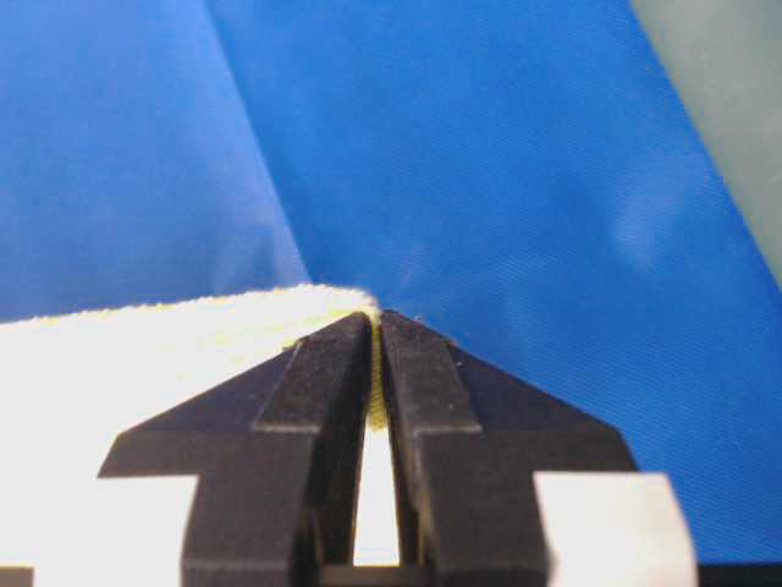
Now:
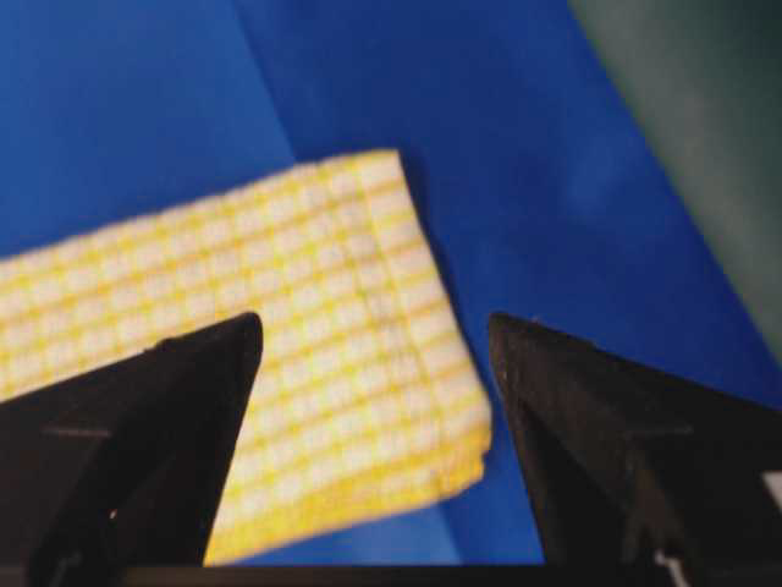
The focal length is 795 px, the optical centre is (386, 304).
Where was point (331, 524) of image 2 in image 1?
out of view
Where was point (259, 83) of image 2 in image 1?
[225, 91]
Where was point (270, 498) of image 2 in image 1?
out of view
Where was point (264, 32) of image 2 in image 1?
[231, 23]
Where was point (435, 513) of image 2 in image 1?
out of view
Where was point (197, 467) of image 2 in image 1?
on the gripper
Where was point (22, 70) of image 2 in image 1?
out of view
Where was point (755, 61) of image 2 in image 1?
out of view
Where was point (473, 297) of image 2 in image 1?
hidden
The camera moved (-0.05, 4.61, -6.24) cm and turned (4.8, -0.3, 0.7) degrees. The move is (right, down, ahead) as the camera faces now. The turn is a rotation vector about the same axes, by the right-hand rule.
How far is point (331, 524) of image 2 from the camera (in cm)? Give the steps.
In image 1: out of view, so can't triangulate
Estimated depth ~ 28.7 cm
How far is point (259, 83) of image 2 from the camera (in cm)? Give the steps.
In image 1: (225, 91)
Lens distortion: small
Without the rotation = (225, 91) rotated by (-4.8, 0.3, -0.7) degrees = (230, 163)
Disparity in y = 163 - 83 = 80 px
Pixels from centre = 163 - 304 = -141 px
Depth = (focal length * move down - pixels from centre * move ahead) / disparity = (795 * 4.61 - (-141) * (-6.24)) / 80 = (3664.95 - 879.84) / 80 = 2785.11 / 80 = 34.8 cm
